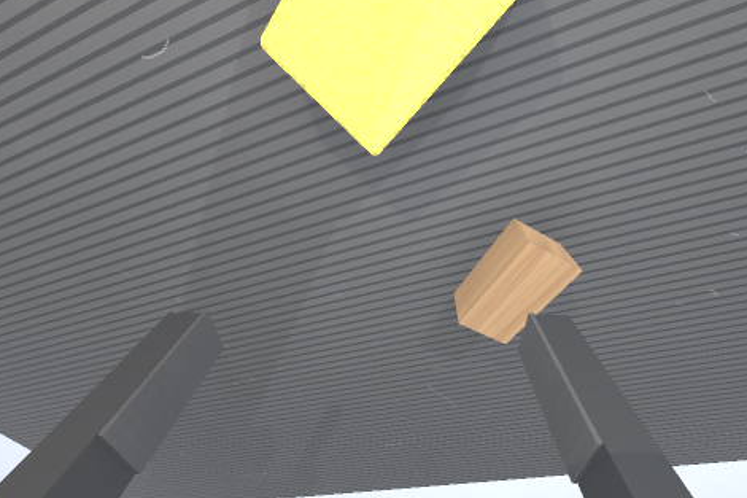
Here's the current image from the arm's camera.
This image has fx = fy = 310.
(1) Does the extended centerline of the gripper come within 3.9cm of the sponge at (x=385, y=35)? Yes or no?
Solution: no
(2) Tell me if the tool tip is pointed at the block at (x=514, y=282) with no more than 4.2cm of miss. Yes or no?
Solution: no
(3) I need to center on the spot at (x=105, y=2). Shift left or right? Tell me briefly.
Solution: Easy: left.
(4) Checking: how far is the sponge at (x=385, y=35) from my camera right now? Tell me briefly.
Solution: Approximately 12.3cm.
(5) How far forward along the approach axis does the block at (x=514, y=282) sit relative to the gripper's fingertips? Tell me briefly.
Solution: 9.1cm.
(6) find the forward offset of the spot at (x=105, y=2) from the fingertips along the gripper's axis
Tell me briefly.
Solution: Something like 12.9cm.
